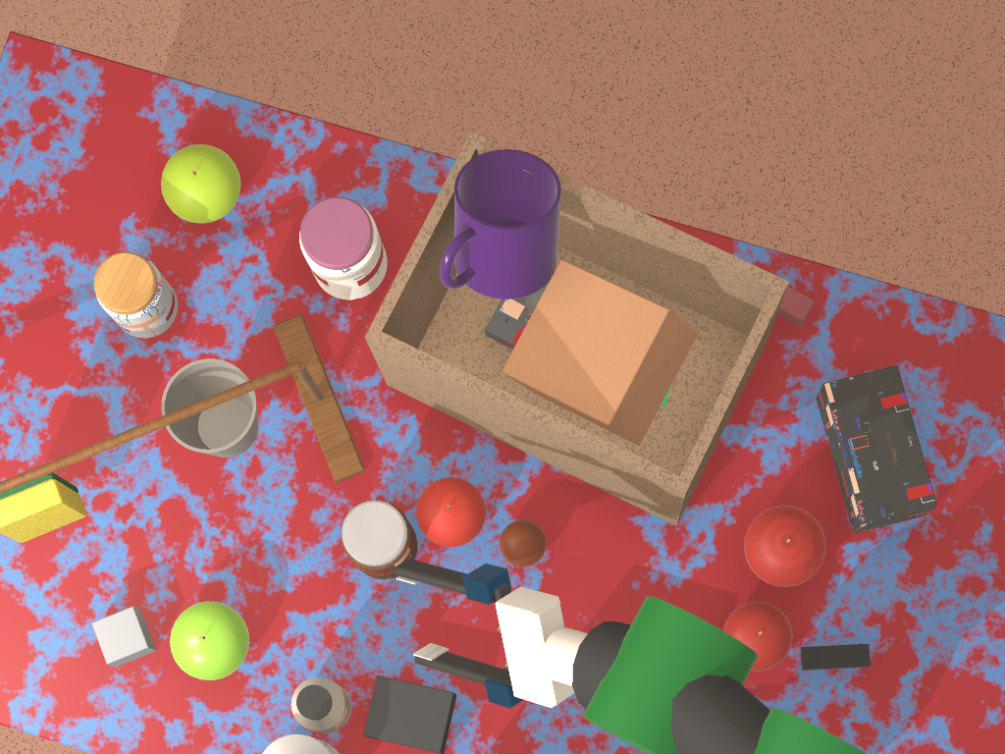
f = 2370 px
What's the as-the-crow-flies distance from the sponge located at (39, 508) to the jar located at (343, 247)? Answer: 0.35 meters
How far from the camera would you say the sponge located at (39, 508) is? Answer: 2.06 meters
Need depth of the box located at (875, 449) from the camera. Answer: 2.11 meters
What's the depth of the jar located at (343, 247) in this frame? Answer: 2.11 meters
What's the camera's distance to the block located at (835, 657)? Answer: 2.14 meters
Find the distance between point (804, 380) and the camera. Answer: 2.20 meters
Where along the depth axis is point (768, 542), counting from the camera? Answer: 2.11 meters
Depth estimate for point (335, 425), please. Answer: 2.20 meters
